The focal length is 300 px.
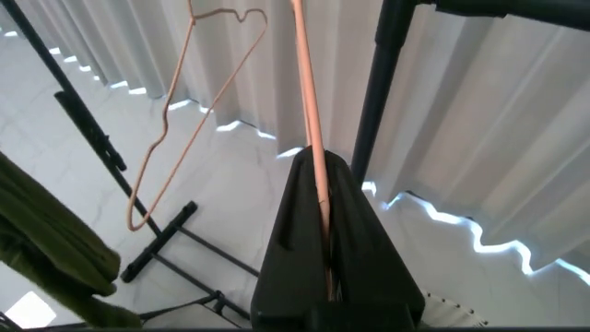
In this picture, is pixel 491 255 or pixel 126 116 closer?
pixel 491 255

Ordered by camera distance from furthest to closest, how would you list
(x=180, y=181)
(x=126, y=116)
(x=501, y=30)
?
1. (x=126, y=116)
2. (x=180, y=181)
3. (x=501, y=30)

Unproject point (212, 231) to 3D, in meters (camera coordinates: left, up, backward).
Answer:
(0.346, -0.280, -1.296)

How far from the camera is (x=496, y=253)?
1.20m

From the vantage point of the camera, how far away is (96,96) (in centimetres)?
186.8

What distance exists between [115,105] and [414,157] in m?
1.71

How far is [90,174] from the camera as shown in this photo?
58.57 inches

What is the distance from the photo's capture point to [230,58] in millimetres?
1384

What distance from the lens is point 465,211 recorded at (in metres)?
1.24

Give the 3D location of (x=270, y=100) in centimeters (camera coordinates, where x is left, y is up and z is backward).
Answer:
(10.4, 31.3, -141.7)

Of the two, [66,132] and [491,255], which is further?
[66,132]

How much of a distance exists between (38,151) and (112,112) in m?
0.41

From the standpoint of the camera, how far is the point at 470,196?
3.831 ft

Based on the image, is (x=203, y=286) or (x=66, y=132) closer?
(x=203, y=286)

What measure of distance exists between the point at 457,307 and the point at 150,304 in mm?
1014

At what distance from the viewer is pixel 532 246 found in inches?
44.95

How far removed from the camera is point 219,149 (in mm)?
1584

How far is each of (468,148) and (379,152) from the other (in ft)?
1.06

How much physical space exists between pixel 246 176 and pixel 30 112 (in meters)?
1.42

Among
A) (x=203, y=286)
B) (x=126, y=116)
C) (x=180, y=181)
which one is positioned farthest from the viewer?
(x=126, y=116)

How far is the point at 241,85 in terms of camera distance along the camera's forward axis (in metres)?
1.47

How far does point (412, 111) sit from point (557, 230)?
0.67m

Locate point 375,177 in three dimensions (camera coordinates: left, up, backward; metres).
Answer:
(-0.373, -0.050, -1.345)
